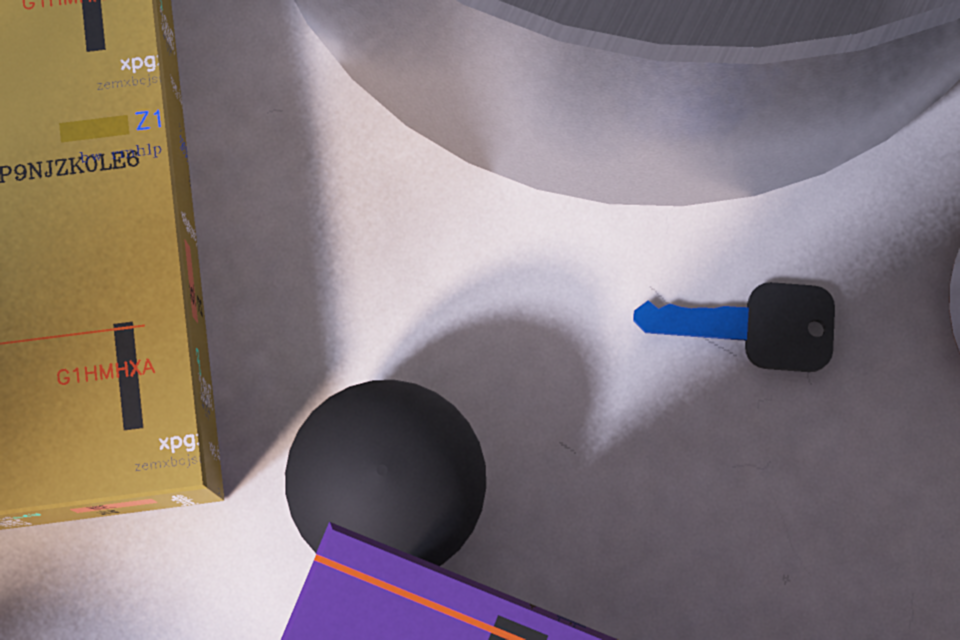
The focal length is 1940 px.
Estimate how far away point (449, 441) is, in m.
0.397
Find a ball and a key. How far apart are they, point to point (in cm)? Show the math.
Ball: at (388, 470), depth ≈ 39.0 cm
Key: at (758, 325), depth ≈ 43.7 cm
Offset across the image ≈ 8.6 cm
Depth offset = 43.7 - 39.0 = 4.7 cm
Straight-line distance = sqrt(offset across the image^2 + depth offset^2) = sqrt(8.6^2 + 4.7^2) = 9.8 cm
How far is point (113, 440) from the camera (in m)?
0.402
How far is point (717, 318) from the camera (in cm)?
43.7
